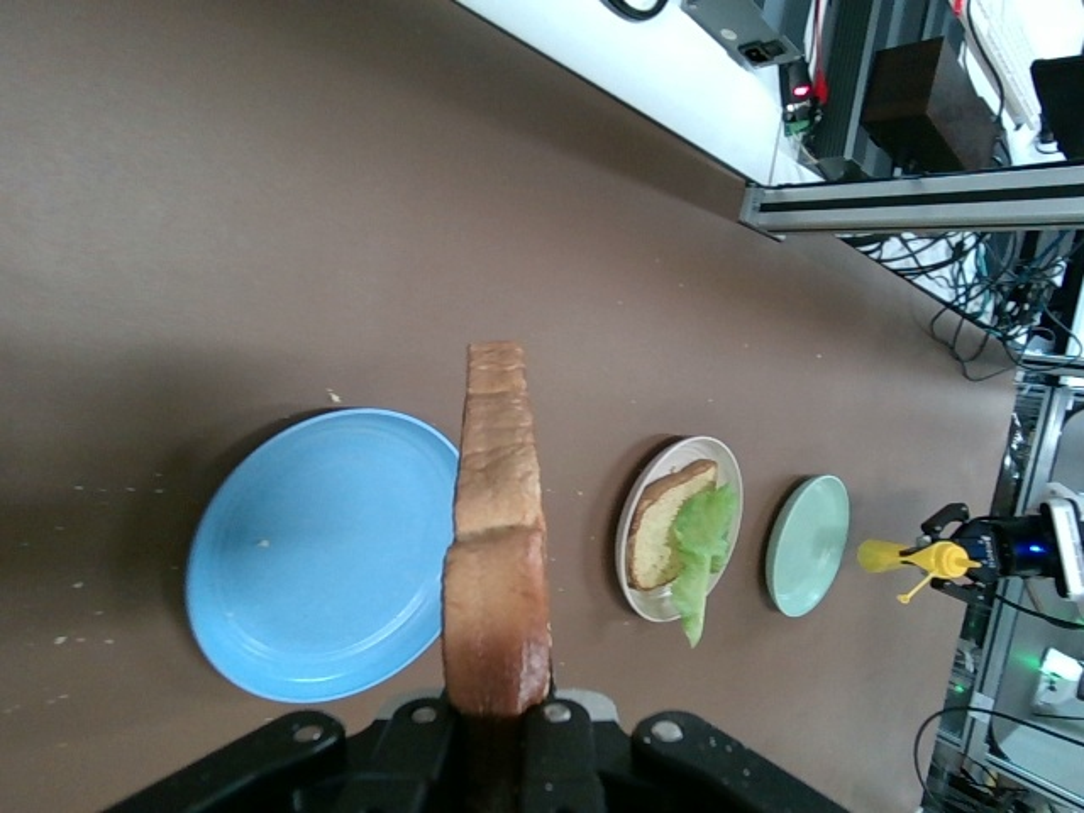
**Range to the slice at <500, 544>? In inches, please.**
5.0

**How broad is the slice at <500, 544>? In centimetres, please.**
1.9

